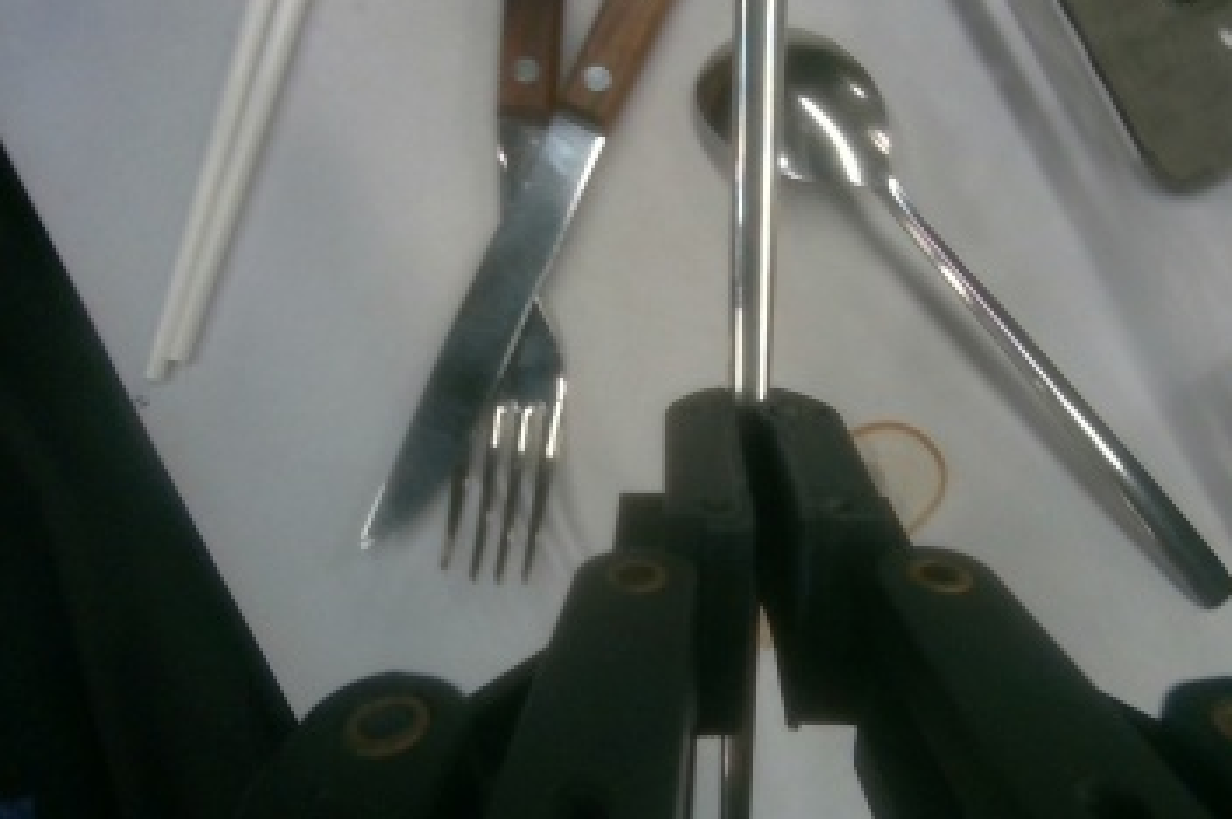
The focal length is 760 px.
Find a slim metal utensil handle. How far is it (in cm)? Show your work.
Location: (1156, 512)
Edge pixels: (892, 178), (1224, 599)
Size in the image = √((1224 − 892)² + (599 − 178)²) = 536 px
Actual size ≈ 13.0 cm
Distance from the camera = focal length × actual size ÷ size in the image = 760 × 13.0 ÷ 536 = 18.4 cm
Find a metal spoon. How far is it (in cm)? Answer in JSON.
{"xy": [831, 127], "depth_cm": 17.7}
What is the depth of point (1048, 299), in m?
0.188
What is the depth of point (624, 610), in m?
0.065
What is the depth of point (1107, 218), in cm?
19.0
